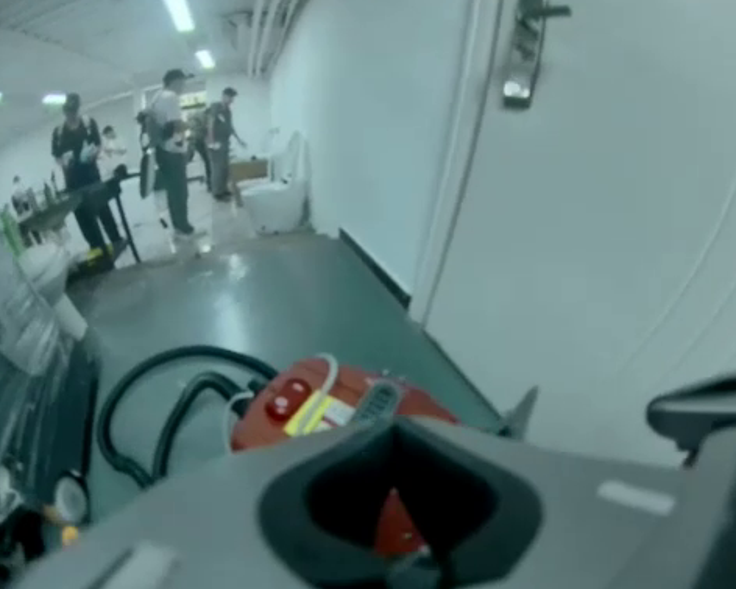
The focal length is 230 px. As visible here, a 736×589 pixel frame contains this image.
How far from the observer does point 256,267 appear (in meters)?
1.285

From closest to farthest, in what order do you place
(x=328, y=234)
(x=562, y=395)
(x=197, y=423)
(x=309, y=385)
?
(x=309, y=385) < (x=562, y=395) < (x=197, y=423) < (x=328, y=234)

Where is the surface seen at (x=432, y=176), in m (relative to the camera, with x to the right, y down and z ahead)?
(0.212, -0.399, 0.728)

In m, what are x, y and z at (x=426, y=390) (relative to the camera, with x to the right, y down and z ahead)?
(0.190, 0.317, 0.722)

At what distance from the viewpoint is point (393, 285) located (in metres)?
1.110

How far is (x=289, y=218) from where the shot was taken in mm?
2382

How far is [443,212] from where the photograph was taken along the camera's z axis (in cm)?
69.9

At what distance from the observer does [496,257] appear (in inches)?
22.31

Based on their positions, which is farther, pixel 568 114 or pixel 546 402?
pixel 546 402

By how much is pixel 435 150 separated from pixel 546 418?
34.54 inches

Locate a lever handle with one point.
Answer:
(527,35)

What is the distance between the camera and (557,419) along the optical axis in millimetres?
456

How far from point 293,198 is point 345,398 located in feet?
7.985

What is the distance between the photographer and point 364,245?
133.3 centimetres

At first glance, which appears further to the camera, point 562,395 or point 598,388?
point 562,395

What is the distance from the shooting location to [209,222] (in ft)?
8.513

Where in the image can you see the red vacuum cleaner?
(306, 404)

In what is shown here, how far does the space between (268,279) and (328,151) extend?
1056 mm

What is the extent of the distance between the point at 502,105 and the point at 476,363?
74.4cm
